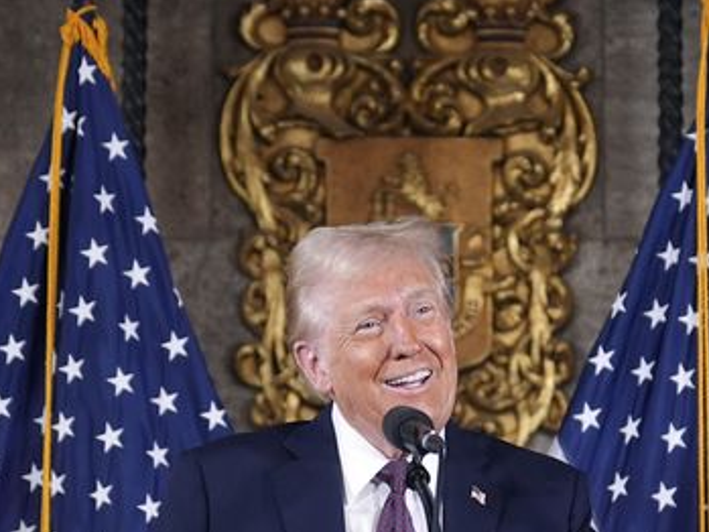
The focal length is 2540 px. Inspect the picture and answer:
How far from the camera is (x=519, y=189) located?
6530 mm

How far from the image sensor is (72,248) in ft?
18.0

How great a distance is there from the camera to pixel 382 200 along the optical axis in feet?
21.4

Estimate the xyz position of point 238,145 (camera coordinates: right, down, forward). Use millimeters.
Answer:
(-297, -309, 6537)

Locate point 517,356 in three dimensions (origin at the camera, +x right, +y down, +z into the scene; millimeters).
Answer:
(413, 230, 6443)

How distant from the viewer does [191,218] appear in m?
6.54

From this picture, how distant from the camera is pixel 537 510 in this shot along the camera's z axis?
12.6 ft

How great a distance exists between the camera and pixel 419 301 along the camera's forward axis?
3792 millimetres

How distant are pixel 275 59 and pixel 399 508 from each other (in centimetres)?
304

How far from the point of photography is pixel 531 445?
643 centimetres

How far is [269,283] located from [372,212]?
12.8 inches

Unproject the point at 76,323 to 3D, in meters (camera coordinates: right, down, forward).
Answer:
(-0.60, 0.12, 5.46)

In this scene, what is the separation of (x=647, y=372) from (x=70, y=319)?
124 centimetres

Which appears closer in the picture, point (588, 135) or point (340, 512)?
point (340, 512)

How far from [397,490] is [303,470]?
0.85 ft

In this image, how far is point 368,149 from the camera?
656 cm

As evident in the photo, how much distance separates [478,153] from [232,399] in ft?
2.94

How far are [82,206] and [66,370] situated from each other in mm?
359

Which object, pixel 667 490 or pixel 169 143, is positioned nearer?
pixel 667 490

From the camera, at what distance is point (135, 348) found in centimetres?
542

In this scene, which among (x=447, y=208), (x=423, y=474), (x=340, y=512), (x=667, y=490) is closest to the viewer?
(x=423, y=474)

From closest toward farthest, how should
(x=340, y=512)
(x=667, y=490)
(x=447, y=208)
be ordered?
(x=340, y=512) < (x=667, y=490) < (x=447, y=208)

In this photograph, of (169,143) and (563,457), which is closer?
(563,457)
